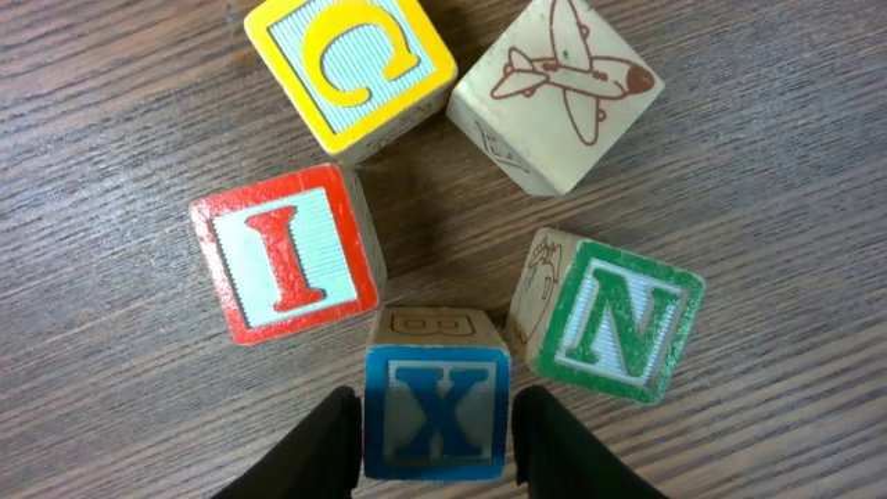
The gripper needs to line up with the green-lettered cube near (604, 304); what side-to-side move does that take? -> To be in line with the green-lettered cube near (604, 304), the fingertips should slide 34 mm right.
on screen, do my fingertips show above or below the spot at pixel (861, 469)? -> In the camera image, the fingertips are above the spot at pixel (861, 469).
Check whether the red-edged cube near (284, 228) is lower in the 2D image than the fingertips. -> No.
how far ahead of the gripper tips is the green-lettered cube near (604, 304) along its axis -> For the fingertips to be even with the green-lettered cube near (604, 304), the arm must advance 7 mm.
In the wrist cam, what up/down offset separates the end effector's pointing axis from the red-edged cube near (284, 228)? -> The TCP, moving up or down in the tool frame to center on the red-edged cube near (284, 228), needs to go 39 mm up.
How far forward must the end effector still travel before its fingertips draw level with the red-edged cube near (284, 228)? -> In the gripper's forward direction, the gap from the tips to the red-edged cube near (284, 228) measures 8 mm.
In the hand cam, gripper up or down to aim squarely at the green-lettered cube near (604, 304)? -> For pointing at the green-lettered cube near (604, 304), the required shift in the wrist image is up.
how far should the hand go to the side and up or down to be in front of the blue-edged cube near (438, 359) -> The planar move that aligns the end effector with the blue-edged cube near (438, 359) is 0 mm left and 14 mm up.
